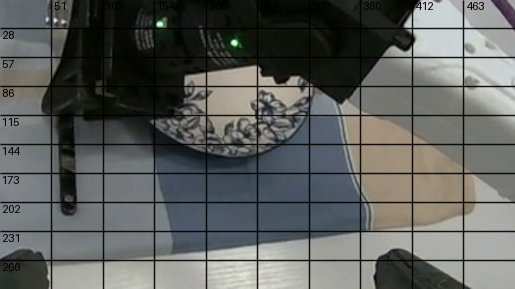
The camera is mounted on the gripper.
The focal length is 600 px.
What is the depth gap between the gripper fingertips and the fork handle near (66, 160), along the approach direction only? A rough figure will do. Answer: about 0.24 m
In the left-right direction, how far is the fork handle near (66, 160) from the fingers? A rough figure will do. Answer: left: 0.13 m
